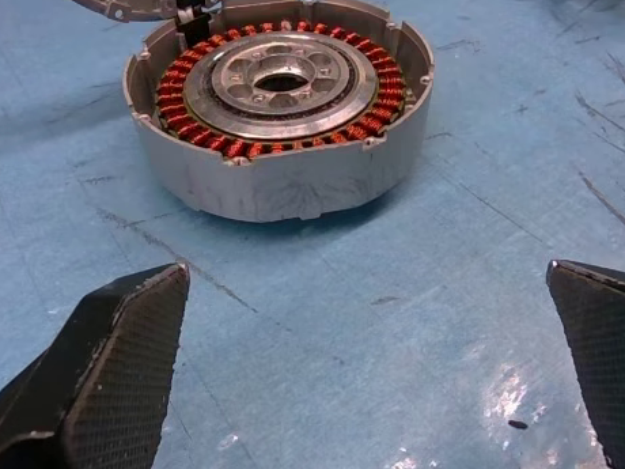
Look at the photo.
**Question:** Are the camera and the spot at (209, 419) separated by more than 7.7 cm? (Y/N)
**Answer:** Y.

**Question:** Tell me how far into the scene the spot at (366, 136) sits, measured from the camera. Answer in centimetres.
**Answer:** The depth is 15.5 cm.

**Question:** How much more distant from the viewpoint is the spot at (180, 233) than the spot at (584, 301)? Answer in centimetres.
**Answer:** 7.4 cm more distance.

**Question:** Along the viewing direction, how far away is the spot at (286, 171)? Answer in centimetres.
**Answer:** Roughly 14.1 cm from the viewpoint.

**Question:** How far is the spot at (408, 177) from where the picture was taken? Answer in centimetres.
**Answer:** Maybe 17.9 cm.

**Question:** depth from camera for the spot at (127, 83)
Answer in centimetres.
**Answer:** Estimated at 16.0 cm.

